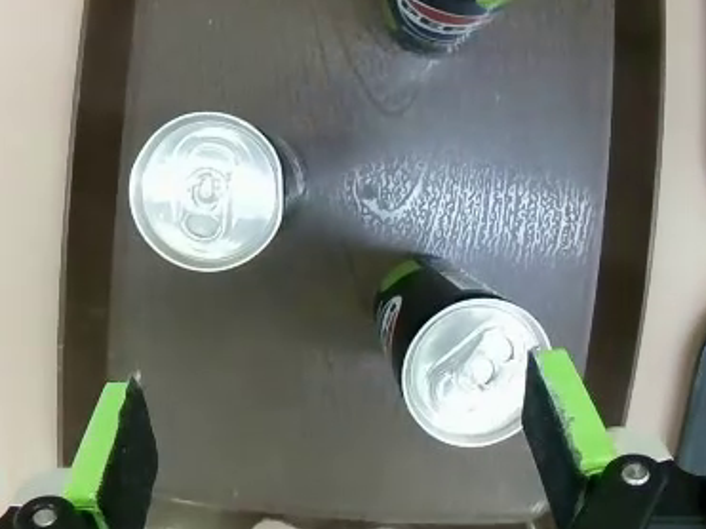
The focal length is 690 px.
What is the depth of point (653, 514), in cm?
8.4
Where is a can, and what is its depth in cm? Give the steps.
Position in the image: (459, 343)
Opposite edges: (415, 417), (490, 291)
Size in pixels = sqrt((490 - 415)^2 + (417 - 291)^2) = 147 px
Physical size: about 4.9 cm
Depth = focal length * physical size / size in pixels = 690 * 4.9 / 147 = 23.0 cm
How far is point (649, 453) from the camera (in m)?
0.097
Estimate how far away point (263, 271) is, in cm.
33.9
